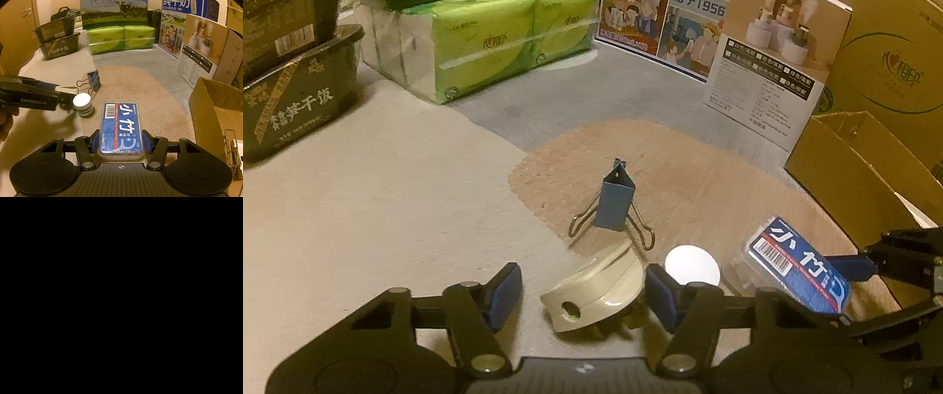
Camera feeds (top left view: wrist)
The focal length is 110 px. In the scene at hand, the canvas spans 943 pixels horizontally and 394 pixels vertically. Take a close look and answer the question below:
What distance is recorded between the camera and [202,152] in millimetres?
59

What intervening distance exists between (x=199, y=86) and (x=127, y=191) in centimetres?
19.7

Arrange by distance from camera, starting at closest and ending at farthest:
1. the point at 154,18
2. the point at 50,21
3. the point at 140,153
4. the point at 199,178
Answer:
the point at 199,178
the point at 140,153
the point at 50,21
the point at 154,18

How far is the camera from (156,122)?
18.4 cm

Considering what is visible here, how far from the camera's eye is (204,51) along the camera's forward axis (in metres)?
0.175

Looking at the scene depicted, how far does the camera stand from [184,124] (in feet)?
0.583

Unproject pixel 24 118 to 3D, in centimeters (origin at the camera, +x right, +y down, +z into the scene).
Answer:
(-22.2, 3.0, 18.7)

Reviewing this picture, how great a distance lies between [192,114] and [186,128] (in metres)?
0.033

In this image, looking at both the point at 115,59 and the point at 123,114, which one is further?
the point at 115,59

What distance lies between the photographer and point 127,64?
12.61 inches

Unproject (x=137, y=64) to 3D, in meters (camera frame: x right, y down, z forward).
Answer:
(0.048, -0.123, 0.323)

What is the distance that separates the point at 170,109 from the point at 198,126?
0.065 m

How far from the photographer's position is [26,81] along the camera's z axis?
0.149 meters

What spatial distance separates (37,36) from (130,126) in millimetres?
520

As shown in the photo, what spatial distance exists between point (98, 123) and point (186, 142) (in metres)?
0.140

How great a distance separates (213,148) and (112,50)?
41.5cm

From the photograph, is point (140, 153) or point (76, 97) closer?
point (140, 153)

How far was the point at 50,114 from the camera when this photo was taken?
0.644ft

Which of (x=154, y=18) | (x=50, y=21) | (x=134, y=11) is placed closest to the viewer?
(x=50, y=21)

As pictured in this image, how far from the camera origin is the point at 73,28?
1.228 feet

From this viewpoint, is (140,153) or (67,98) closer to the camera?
(140,153)

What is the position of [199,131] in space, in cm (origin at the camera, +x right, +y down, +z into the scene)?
(12.5, 4.3, 14.6)

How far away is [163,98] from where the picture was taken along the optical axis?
8.72 inches
